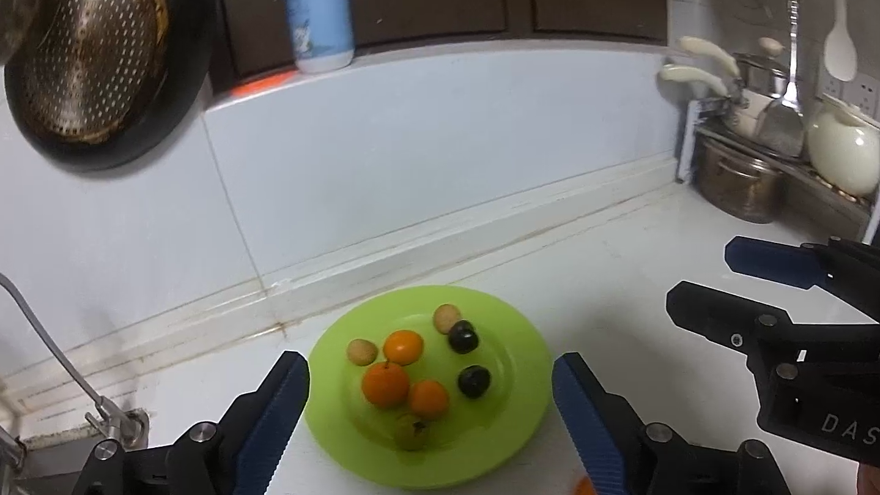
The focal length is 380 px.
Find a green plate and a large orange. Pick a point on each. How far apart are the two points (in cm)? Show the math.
Green plate: pixel (484, 431), depth ≈ 26.8 cm
Large orange: pixel (385, 384), depth ≈ 28.3 cm
Difference across the image ≈ 8.5 cm
Depth difference = 28.3 − 26.8 = 1.5 cm
Distance = √(difference across the image² + depth difference²) = √(8.5² + 1.5²) = 8.6 cm
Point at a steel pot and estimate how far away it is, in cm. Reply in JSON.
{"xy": [739, 183], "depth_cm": 45.5}
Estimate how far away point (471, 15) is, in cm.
38.9
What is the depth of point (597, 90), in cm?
44.0
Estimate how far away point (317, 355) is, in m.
0.33
